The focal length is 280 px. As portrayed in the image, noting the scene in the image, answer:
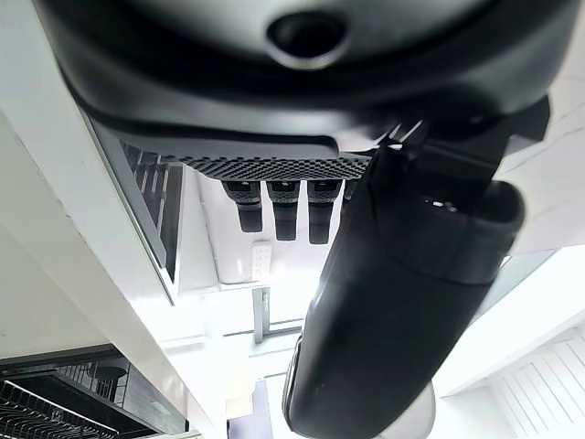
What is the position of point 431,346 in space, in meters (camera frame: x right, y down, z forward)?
(0.028, 0.026, 0.062)

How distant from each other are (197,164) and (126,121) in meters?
0.037

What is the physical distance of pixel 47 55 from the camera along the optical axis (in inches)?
4.17

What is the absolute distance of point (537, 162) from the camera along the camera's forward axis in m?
0.886

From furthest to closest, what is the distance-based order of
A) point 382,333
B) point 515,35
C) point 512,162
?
point 512,162
point 382,333
point 515,35

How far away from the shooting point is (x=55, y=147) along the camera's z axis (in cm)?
13.1

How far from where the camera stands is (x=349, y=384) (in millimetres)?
72

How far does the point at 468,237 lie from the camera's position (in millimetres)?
52

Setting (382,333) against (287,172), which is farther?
(287,172)

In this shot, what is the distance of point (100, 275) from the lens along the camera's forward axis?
0.201 meters

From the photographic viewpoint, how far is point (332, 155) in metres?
0.064

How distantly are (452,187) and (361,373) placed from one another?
0.162 feet

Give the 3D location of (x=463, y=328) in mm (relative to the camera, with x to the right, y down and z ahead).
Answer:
(35, 21, 61)

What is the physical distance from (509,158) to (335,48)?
1.054 m

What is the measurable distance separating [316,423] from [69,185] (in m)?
0.168

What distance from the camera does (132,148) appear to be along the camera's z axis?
0.774 feet

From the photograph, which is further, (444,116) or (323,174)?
(323,174)

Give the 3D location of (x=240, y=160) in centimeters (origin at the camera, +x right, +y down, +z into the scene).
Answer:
(-2.0, -2.3, 8.7)

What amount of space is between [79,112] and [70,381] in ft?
1.396

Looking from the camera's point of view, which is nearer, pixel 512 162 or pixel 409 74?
pixel 409 74

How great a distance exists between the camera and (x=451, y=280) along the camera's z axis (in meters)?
0.055

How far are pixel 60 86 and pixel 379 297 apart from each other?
15.4 cm

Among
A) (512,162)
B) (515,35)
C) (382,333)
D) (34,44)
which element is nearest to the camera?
(515,35)
